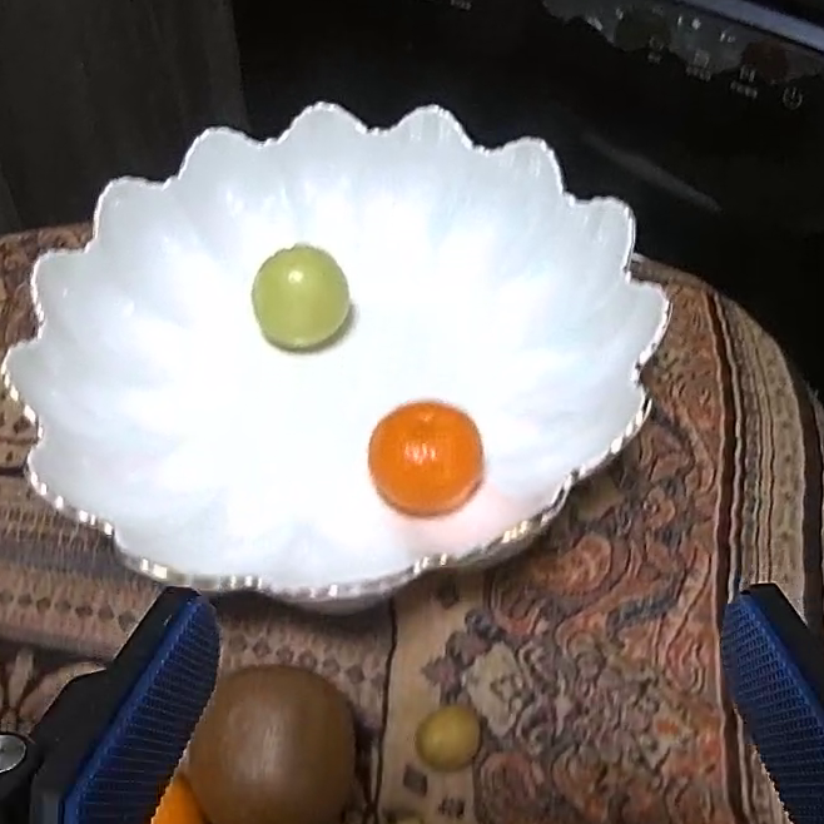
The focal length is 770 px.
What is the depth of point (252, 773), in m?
0.211
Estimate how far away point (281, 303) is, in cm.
35.7
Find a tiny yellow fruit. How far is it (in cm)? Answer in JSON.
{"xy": [446, 734], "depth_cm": 24.5}
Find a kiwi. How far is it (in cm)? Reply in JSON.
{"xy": [273, 754], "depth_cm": 21.4}
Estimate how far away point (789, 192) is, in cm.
41.6
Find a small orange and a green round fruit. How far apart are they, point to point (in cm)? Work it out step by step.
Small orange: at (426, 458), depth: about 29.9 cm
Green round fruit: at (298, 296), depth: about 35.6 cm
Difference across the image: about 9.4 cm
Depth difference = 35.6 - 29.9 = 5.7 cm
Distance = sqrt(difference across the image^2 + depth difference^2) = sqrt(9.4^2 + 5.7^2) = 11.0 cm
